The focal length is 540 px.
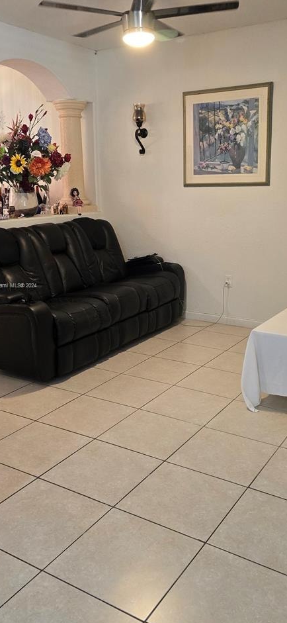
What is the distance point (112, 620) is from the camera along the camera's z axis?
178cm

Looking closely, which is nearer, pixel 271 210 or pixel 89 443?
pixel 89 443

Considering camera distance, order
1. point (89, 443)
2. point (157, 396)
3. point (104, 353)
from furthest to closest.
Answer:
point (104, 353) → point (157, 396) → point (89, 443)

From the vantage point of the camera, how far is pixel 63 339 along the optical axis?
370 centimetres

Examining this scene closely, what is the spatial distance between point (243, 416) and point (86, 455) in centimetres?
99

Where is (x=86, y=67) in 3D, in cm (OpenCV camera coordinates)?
(-58, -249, 541)

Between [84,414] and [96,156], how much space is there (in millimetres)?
3372

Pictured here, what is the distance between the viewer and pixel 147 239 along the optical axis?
18.3 feet

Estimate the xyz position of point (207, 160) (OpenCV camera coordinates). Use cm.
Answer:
(60, -140, 497)

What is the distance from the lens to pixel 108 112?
18.2ft

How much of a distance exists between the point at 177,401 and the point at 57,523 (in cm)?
134

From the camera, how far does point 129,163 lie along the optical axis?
5.52m

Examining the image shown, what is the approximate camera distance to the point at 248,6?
399 centimetres

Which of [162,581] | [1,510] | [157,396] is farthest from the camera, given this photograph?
[157,396]

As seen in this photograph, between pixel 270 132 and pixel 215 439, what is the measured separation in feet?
9.33

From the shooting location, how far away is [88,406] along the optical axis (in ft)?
11.1

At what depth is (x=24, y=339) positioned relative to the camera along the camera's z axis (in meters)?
3.62

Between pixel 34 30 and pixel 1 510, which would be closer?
pixel 1 510

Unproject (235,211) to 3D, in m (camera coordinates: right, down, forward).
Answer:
(0.85, -0.92, 4.92)

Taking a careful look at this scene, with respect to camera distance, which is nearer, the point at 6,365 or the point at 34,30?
the point at 6,365

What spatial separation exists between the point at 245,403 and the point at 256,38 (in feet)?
10.2

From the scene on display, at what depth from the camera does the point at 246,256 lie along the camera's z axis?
16.2 ft

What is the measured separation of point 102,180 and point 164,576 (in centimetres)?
450
